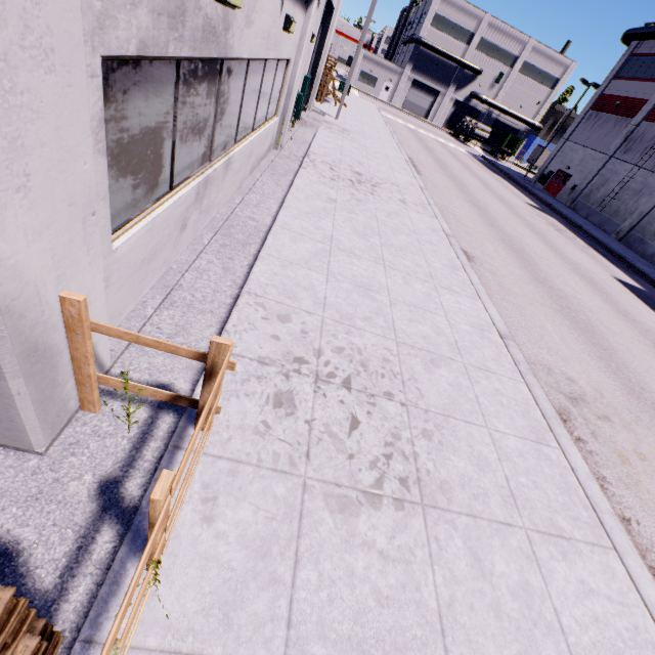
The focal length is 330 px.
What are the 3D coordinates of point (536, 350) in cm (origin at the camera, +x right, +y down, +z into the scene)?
(473, 52, 740)

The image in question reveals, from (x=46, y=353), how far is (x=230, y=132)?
212 inches

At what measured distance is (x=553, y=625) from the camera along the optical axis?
2.91 meters

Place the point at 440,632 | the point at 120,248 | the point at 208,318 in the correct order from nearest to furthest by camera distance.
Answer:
the point at 440,632, the point at 120,248, the point at 208,318

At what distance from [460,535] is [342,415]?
163 centimetres

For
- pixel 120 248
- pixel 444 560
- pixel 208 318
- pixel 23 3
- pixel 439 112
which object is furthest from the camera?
pixel 439 112

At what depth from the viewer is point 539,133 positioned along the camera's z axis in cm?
6612

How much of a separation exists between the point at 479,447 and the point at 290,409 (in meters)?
2.50

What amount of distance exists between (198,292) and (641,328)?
1477 centimetres

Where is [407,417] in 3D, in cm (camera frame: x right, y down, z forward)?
(101, 113, 413)

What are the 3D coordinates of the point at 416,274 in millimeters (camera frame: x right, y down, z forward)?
(2006, -1194, 7422)

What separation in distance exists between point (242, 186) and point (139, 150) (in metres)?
4.83

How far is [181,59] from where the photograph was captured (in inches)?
134

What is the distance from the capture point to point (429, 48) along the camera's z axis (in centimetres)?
5072

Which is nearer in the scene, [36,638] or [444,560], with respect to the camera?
[36,638]

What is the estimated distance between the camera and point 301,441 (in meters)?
3.35

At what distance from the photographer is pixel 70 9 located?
1577mm

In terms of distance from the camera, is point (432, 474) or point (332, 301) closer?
point (432, 474)

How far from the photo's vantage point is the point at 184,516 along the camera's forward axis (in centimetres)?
253

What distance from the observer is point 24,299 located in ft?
6.16

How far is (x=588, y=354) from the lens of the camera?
827cm

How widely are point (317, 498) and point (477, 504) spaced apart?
6.04ft

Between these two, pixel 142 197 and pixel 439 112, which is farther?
pixel 439 112
